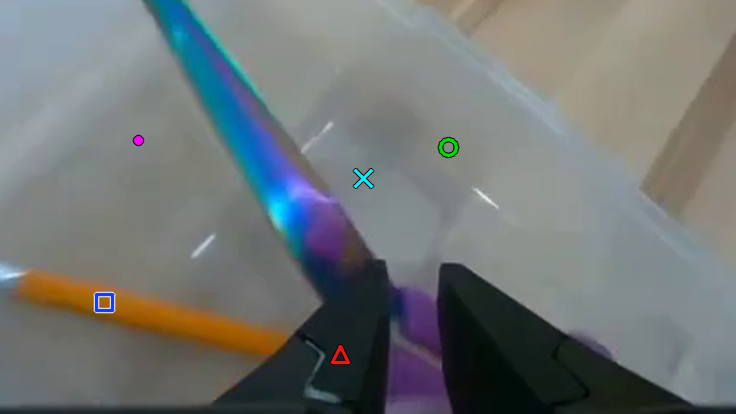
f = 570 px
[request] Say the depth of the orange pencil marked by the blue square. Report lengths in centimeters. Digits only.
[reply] 14.3
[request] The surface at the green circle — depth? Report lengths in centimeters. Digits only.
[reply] 18.7
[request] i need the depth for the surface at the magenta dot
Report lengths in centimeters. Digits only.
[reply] 15.8
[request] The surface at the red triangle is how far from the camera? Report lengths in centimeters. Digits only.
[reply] 7.0
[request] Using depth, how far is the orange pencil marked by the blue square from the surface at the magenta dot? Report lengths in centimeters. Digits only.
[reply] 4.5
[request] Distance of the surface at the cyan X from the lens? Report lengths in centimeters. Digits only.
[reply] 17.5
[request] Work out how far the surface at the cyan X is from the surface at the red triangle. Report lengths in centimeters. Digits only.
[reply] 10.9
